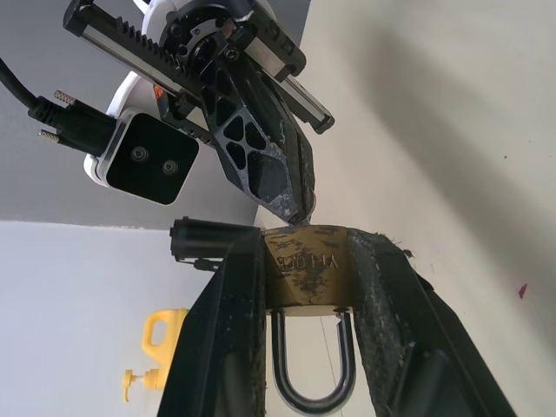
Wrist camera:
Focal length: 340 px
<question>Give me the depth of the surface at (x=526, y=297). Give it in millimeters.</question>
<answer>Roughly 147 millimeters.</answer>
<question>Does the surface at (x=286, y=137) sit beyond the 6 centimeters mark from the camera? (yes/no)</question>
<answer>Yes.</answer>
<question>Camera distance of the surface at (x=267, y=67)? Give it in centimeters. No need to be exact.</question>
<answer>Roughly 13 centimeters.</answer>
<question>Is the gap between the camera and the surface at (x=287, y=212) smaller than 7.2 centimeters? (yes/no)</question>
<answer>No.</answer>
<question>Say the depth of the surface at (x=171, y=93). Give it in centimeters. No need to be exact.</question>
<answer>Roughly 13 centimeters.</answer>
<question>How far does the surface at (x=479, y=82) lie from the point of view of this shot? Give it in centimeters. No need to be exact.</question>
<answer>Roughly 18 centimeters.</answer>
